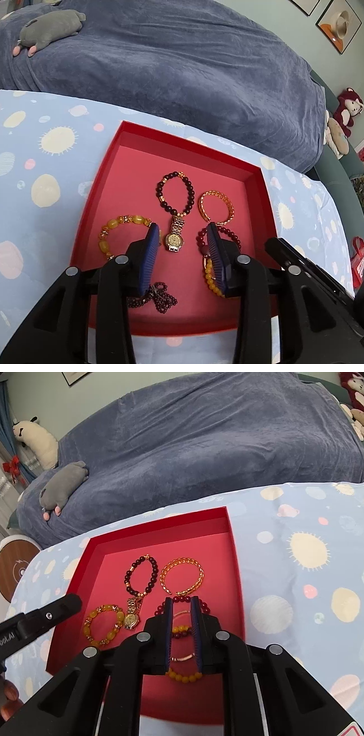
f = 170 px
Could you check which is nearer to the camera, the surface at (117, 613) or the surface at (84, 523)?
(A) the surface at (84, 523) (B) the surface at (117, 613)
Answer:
(B)
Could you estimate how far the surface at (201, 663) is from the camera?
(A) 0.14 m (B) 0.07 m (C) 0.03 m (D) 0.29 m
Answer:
(B)
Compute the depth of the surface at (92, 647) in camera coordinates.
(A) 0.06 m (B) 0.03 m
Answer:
(A)
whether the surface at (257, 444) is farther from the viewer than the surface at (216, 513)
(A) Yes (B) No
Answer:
(A)
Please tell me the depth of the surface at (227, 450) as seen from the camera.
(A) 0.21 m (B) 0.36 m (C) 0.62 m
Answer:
(C)
